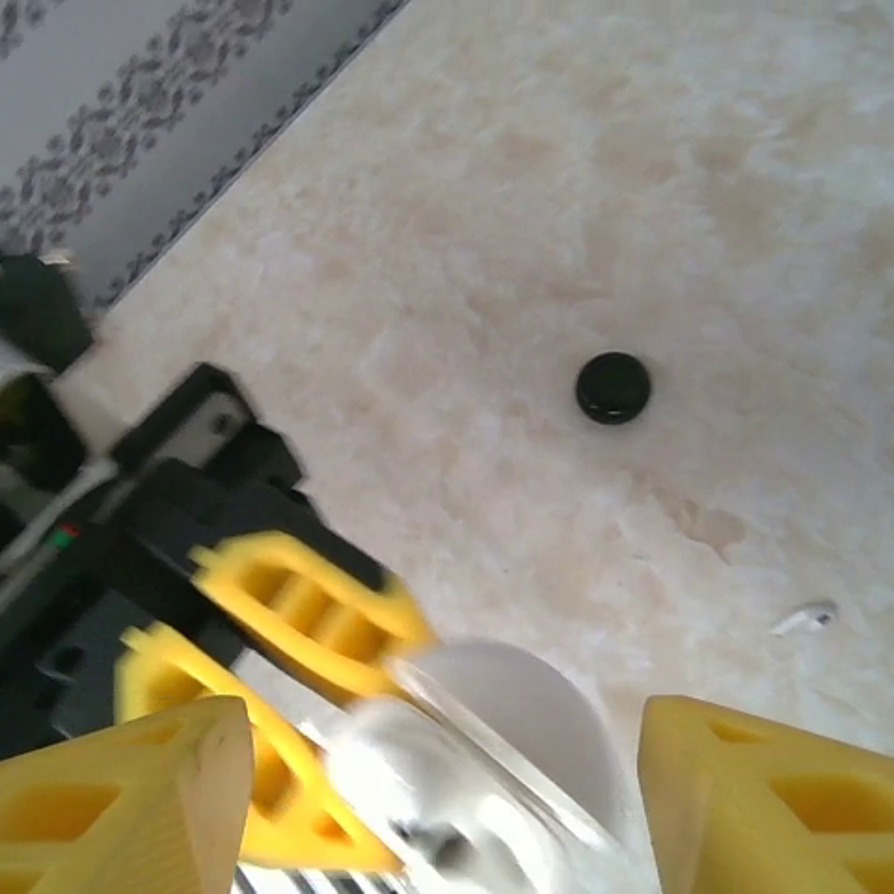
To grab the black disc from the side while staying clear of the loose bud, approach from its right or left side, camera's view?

left

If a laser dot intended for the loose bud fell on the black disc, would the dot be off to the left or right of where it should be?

left

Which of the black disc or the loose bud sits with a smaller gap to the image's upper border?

the black disc

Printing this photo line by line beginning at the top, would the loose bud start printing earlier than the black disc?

no

